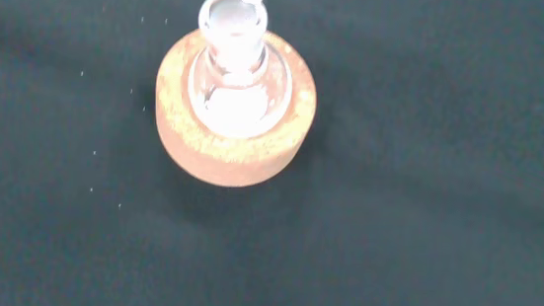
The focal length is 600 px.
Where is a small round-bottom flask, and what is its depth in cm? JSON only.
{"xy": [236, 91], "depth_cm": 28.0}
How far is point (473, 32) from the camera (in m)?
0.383
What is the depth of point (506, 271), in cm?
32.1
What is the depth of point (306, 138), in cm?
32.7
